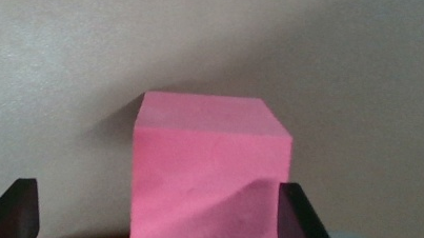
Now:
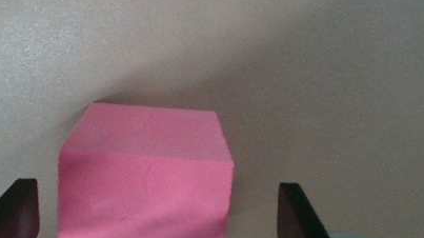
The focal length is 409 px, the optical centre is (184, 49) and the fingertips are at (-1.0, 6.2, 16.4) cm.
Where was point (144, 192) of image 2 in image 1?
[211, 165]
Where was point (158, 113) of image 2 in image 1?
[210, 99]
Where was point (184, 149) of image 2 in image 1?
[244, 126]
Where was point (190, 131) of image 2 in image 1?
[245, 113]
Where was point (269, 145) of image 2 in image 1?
[311, 130]
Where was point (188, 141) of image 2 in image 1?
[245, 121]
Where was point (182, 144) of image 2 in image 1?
[241, 124]
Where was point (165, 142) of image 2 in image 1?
[226, 121]
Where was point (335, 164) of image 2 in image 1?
[373, 148]
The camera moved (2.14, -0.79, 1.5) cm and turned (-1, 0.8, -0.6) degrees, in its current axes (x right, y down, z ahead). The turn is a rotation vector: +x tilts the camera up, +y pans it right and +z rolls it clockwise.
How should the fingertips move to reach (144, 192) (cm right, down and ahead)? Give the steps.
In image 1: (211, 165)
Lens distortion: small
With the camera's turn undone = (211, 165) rotated by (1, -0.8, 0.6) degrees = (204, 157)
Disparity in x = 204 − 144 = 60 px
Pixels from centre = 204 − 184 = 20 px
Depth = (focal length × move right − pixels from centre × move ahead) / disparity = (409 × 2.14 − 20 × 1.5) / 60 = (875.26 − 30) / 60 = 845.26 / 60 = 14.1 cm
Right of the camera = (x − centre x) × depth / focal length = (144 − 184) × 14.1 / 409 = -1.4 cm
Down from the camera = (y − centre y) × depth / focal length = (192 − 49) × 14.1 / 409 = 4.9 cm
From the fingertips = (right, down, depth) − fingertips = (-1.4, 4.9, 14.1) − (-1.0, 6.2, 16.4) = (-0.4, -1.3, -2.3) cm
Between the fingers? maybe
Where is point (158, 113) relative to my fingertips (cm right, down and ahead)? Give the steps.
In image 1: (210, 99)
Lens distortion: small
With the camera's turn undone = (210, 99) rotated by (1, -0.8, 0.6) degrees = (204, 92)
Disparity in x = 204 − 158 = 46 px
Pixels from centre = 204 − 184 = 20 px
Depth = (focal length × move right − pixels from centre × move ahead) / disparity = (409 × 2.14 − 20 × 1.5) / 46 = (875.26 − 30) / 46 = 845.26 / 46 = 18.4 cm
Right of the camera = (x − centre x) × depth / focal length = (158 − 184) × 18.4 / 409 = -1.2 cm
Down from the camera = (y − centre y) × depth / focal length = (113 − 49) × 18.4 / 409 = 2.9 cm
From the fingertips = (right, down, depth) − fingertips = (-1.2, 2.9, 18.4) − (-1.0, 6.2, 16.4) = (-0.2, -3.3, 2.0) cm
Between the fingers? no
